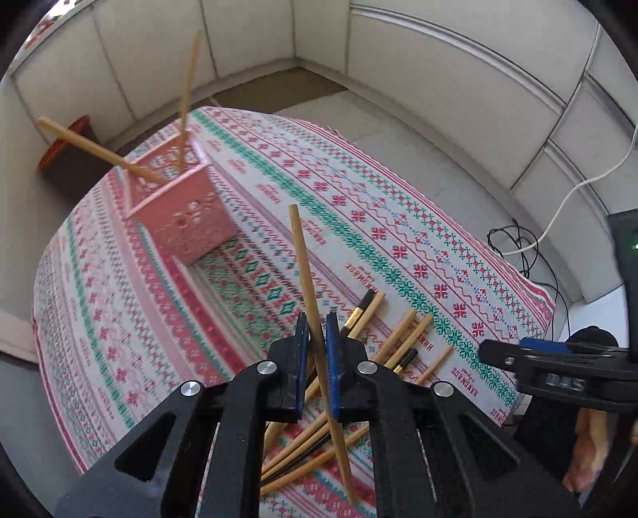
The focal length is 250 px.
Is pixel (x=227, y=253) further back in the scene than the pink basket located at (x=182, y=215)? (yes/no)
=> Yes.
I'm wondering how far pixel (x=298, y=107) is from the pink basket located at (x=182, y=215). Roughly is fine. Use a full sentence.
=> The Euclidean distance from the pink basket located at (x=182, y=215) to pixel (x=298, y=107) measures 82 cm.
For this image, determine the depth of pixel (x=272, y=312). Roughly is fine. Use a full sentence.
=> The camera sees pixel (x=272, y=312) at a depth of 20 cm.
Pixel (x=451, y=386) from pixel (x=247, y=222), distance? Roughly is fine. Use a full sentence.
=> In the real scene, pixel (x=451, y=386) and pixel (x=247, y=222) are separated by 23 cm, point to point.
